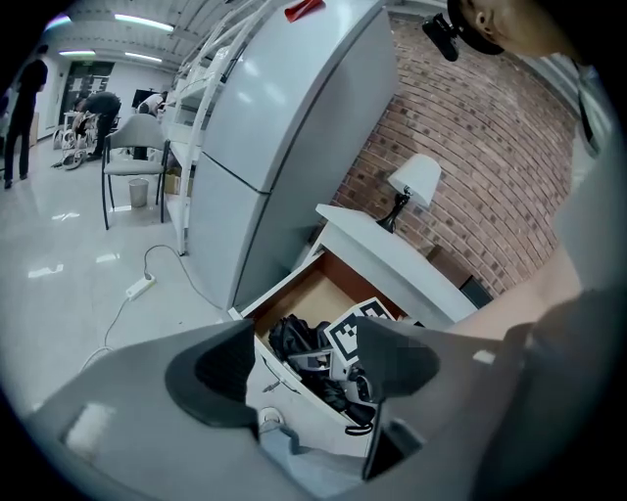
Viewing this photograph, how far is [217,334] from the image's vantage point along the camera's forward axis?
53mm

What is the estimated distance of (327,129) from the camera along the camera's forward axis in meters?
0.41

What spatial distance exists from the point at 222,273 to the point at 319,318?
463mm

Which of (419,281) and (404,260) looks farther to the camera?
(404,260)

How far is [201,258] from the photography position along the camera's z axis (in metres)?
0.70

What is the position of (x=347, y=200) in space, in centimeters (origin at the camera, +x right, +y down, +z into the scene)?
(21.2, -29.9, 85.7)

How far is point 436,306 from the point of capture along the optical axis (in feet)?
0.83

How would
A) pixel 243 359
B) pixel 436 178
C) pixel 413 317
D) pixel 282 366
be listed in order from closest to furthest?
pixel 243 359 → pixel 282 366 → pixel 413 317 → pixel 436 178

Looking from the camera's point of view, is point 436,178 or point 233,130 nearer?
point 233,130

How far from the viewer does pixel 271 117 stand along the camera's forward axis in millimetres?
306

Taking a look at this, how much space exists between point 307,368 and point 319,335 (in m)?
0.08

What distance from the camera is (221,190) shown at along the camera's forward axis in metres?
0.47

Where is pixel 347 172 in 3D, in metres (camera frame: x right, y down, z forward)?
(0.210, -0.462, 0.818)

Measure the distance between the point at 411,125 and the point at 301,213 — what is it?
2.601ft

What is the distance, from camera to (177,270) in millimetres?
729

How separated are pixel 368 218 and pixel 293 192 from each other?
35.2 cm

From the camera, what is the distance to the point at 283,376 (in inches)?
7.52

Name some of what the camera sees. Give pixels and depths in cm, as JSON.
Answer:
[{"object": "umbrella", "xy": [291, 337], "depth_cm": 27.5}, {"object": "drawer", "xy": [293, 293], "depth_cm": 43.4}, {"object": "tall grey cabinet", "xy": [285, 128], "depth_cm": 29.8}]
